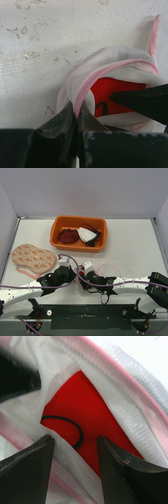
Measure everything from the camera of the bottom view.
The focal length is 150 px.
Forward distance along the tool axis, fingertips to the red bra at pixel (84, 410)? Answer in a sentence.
Along the tool axis, the red bra at pixel (84, 410) sits beyond the tool tip by 1.9 centimeters.

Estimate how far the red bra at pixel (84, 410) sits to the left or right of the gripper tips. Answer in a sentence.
Compared with the fingertips, the red bra at pixel (84, 410) sits off to the side by 1.0 centimeters right.

